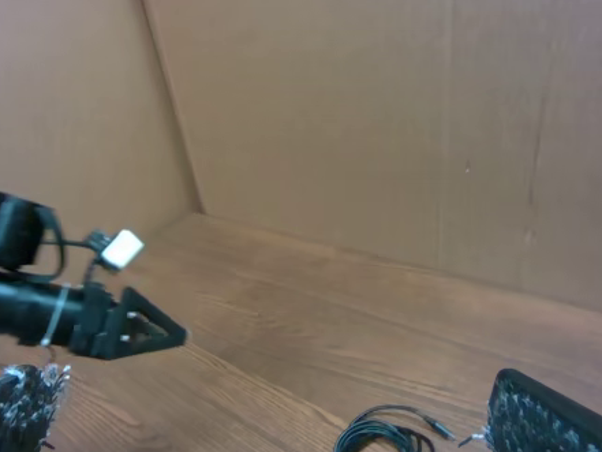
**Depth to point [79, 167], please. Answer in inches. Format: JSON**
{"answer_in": 40.1}

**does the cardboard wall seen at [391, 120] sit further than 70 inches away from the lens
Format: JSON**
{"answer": false}

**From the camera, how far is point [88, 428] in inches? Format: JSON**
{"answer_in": 27.1}

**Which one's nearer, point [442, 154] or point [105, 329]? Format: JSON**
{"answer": "point [105, 329]"}

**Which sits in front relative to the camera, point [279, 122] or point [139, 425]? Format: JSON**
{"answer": "point [139, 425]"}

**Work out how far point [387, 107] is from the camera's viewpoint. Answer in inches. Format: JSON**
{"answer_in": 30.7}

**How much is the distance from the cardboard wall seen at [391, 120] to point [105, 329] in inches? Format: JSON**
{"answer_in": 23.3}

